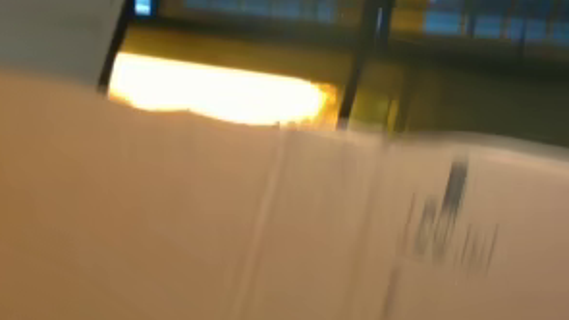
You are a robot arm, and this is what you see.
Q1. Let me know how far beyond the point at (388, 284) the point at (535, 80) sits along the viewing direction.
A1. 2.10 m

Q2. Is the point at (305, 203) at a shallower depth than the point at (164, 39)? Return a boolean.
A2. True

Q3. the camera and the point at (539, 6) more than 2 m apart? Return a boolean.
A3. True

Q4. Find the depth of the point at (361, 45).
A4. 3.13 m

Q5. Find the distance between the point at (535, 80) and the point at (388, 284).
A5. 2.35 m

